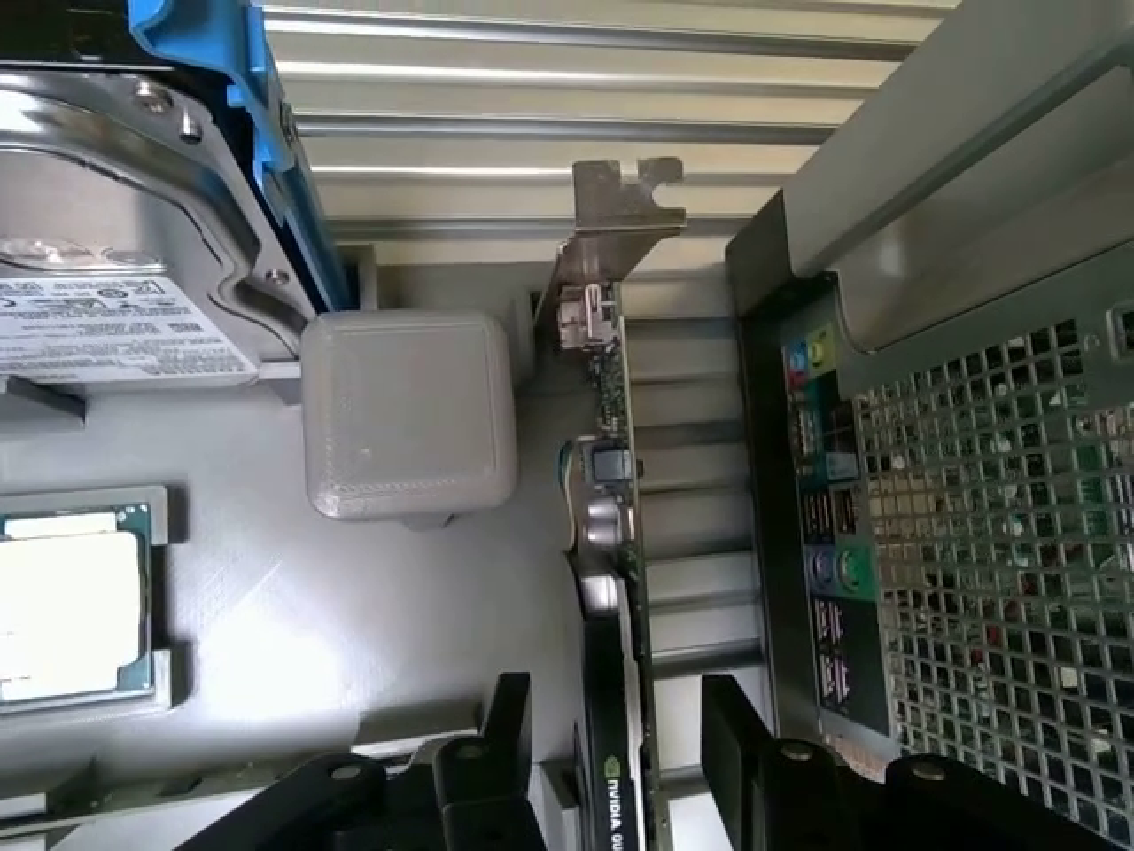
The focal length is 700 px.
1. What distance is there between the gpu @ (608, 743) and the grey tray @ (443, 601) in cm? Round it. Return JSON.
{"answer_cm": 9}
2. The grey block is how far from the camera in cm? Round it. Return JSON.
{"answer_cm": 9}
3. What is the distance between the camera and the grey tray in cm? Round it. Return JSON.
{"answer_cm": 22}
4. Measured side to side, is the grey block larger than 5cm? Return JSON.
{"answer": false}
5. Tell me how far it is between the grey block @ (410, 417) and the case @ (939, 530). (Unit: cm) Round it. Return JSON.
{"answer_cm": 14}
